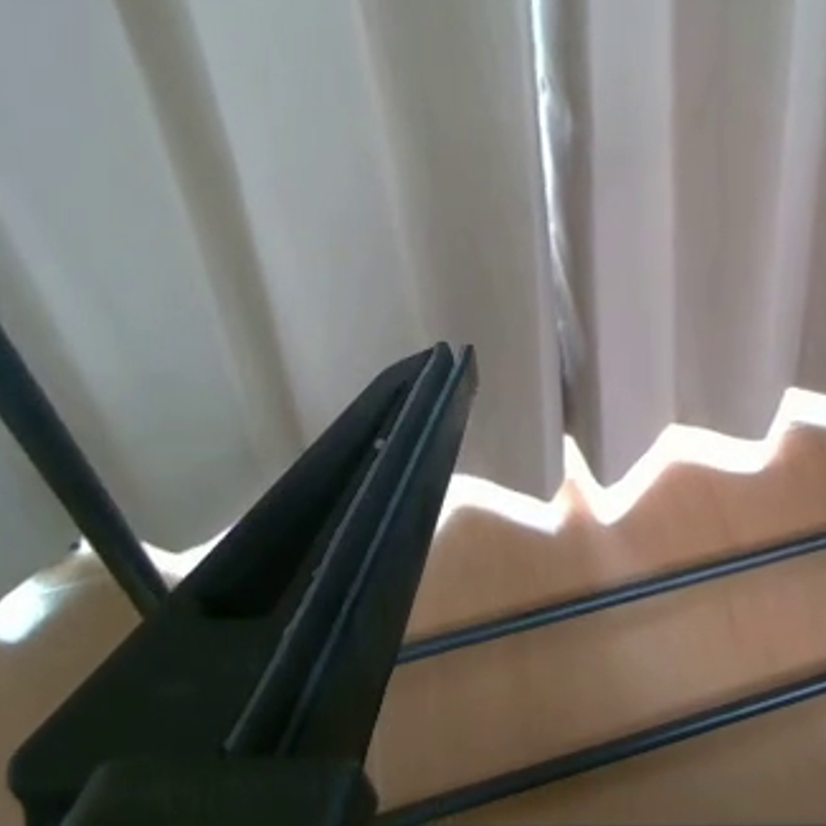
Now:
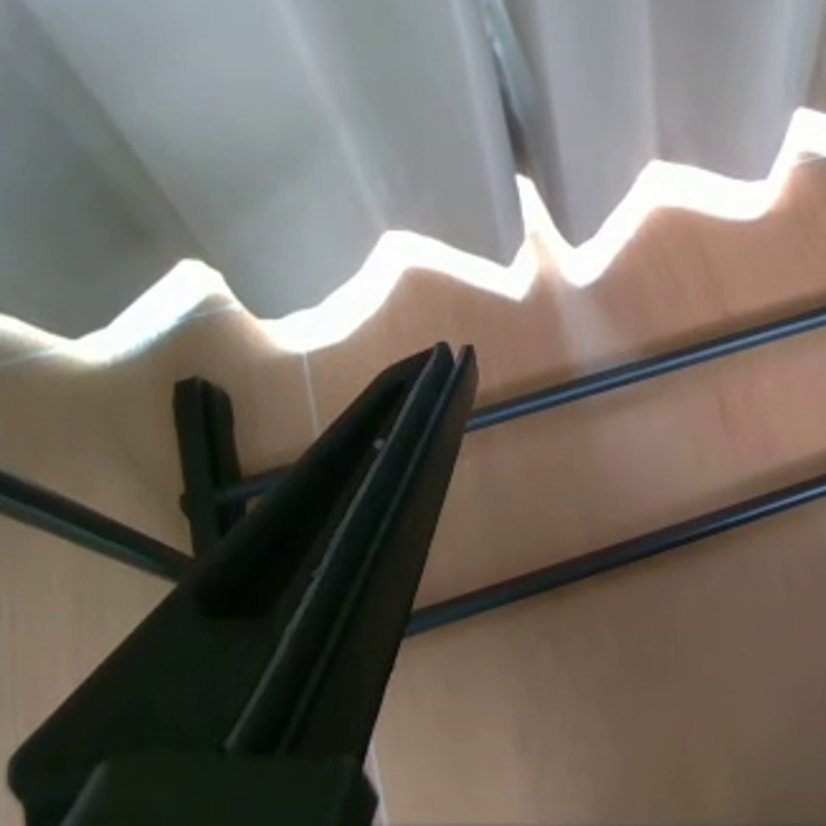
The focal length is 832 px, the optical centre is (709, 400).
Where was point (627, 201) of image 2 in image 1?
[649, 454]
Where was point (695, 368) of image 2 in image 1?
[705, 588]
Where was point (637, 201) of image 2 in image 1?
[657, 455]
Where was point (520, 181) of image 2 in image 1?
[565, 435]
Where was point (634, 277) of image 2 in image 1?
[654, 515]
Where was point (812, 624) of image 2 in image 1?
[816, 815]
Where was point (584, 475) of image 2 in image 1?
[605, 676]
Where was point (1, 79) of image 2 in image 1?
[208, 334]
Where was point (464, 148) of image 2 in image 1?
[527, 397]
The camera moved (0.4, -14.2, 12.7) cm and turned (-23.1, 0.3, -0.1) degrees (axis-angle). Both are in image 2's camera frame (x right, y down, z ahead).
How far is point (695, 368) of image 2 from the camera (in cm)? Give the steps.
Same point in image 1: (705, 588)
Lens distortion: small
Without the rotation = (705, 588) rotated by (23.1, -0.3, 0.1) degrees = (701, 248)
Disparity in y = 248 - 368 = -120 px
Pixels from centre = 248 - 400 = -152 px
Depth = (focal length · move down - pixels from centre · move ahead) / disparity = (832 · (-14.2) - (-152) · 12.7) / (-120) = (-11814.4 - (-1930.4)) / (-120) = -9884 / (-120) = 82.4 cm
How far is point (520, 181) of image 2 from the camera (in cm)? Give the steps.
Same point in image 1: (565, 435)
Lens distortion: small
Without the rotation = (565, 435) rotated by (23.1, -0.3, 0.1) degrees = (551, 85)
Disparity in y = 85 - 181 = -96 px
Pixels from centre = 85 - 400 = -315 px
Depth = (focal length · move down - pixels from centre · move ahead) / disparity = (832 · (-14.2) - (-315) · 12.7) / (-96) = (-11814.4 - (-4000.5)) / (-96) = -7813.9 / (-96) = 81.4 cm
